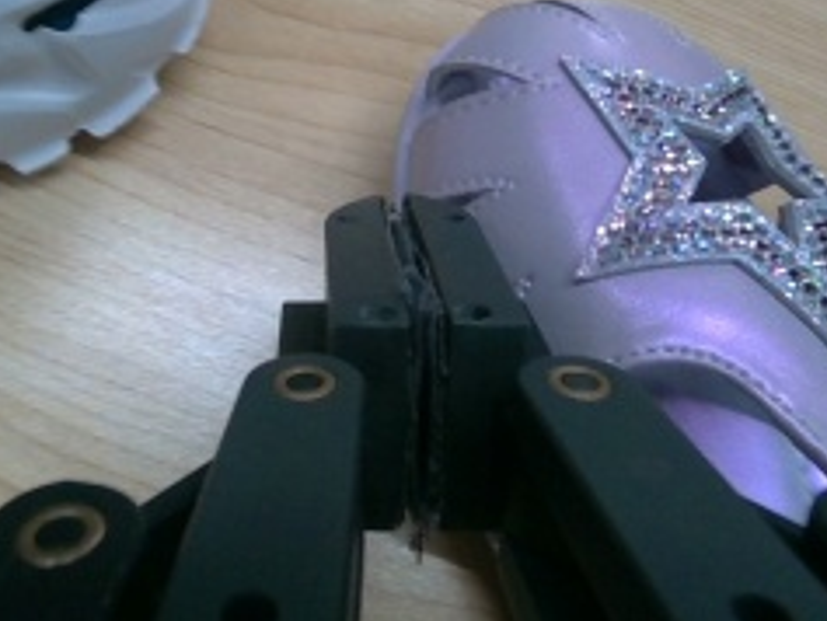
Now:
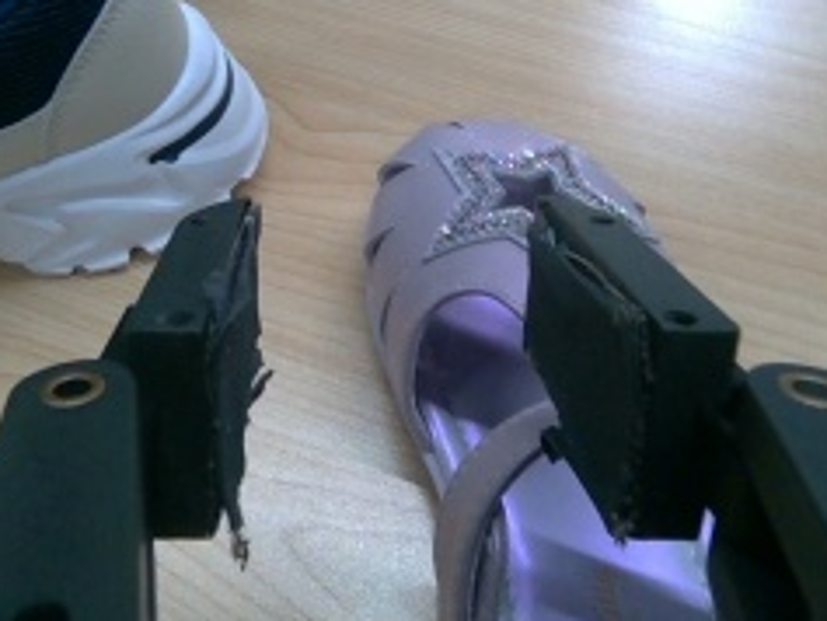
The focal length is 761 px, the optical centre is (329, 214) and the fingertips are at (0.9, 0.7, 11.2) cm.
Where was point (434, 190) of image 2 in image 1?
[571, 138]
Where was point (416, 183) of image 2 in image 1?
[529, 114]
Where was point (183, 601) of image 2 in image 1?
out of view
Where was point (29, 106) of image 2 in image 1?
out of view
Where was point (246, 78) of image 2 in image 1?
out of view
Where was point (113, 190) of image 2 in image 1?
out of view
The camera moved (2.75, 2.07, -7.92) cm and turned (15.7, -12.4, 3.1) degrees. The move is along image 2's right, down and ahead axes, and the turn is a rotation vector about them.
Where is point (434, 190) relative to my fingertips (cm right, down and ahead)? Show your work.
Match in image 1: (571, 138)
Lens distortion: small
Without the rotation = (571, 138) rotated by (-15.7, 12.4, -3.1) degrees = (774, 332)
Shift in x = 774 − 434 = 340 px
Pixels from centre = 774 − 329 = 445 px
Depth = (focal length × move right − pixels from centre × move ahead) ÷ shift = (761 × 2.75 − 445 × (-7.92)) ÷ 340 = (2092.75 − (-3524.4)) ÷ 340 = 5617.15 ÷ 340 = 16.5 cm
Right of the camera = (x − centre x) × depth ÷ focal length = (434 − 329) × 16.5 ÷ 761 = 2.3 cm
Down from the camera = (y − centre y) × depth ÷ focal length = (190 − 214) × 16.5 ÷ 761 = -0.5 cm
Offset = (right, down, depth) − fingertips = (2.3, -0.5, 16.5) − (0.9, 0.7, 11.2) = (1.4, -1.2, 5.3) cm
Between the fingers? no
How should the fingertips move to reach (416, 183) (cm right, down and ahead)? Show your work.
Match in image 1: (529, 114)
Lens distortion: small
Without the rotation = (529, 114) rotated by (-15.7, 12.4, -3.1) degrees = (719, 309)
Shift in x = 719 − 416 = 303 px
Pixels from centre = 719 − 329 = 390 px
Depth = (focal length × move right − pixels from centre × move ahead) ÷ shift = (761 × 2.75 − 390 × (-7.92)) ÷ 303 = (2092.75 − (-3088.8)) ÷ 303 = 5181.55 ÷ 303 = 17.1 cm
Right of the camera = (x − centre x) × depth ÷ focal length = (416 − 329) × 17.1 ÷ 761 = 2.0 cm
Down from the camera = (y − centre y) × depth ÷ focal length = (183 − 214) × 17.1 ÷ 761 = -0.7 cm
Offset = (right, down, depth) − fingertips = (2.0, -0.7, 17.1) − (0.9, 0.7, 11.2) = (1.1, -1.4, 5.9) cm
Between the fingers? no
